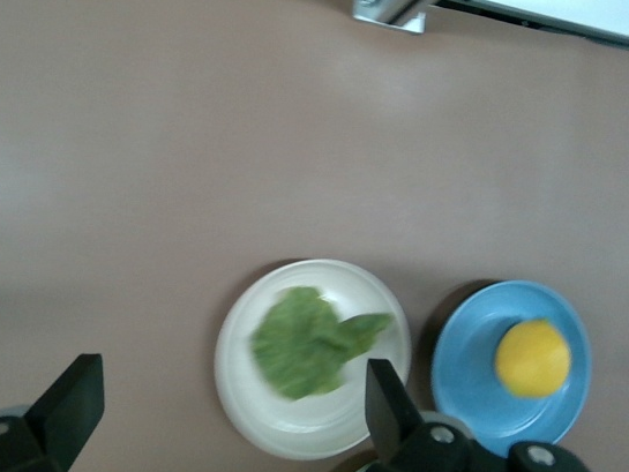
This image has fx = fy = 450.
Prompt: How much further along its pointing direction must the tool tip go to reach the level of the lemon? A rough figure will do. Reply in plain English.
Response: The lemon is 294 millimetres ahead.

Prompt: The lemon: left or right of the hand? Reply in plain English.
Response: Going by the photo, right.

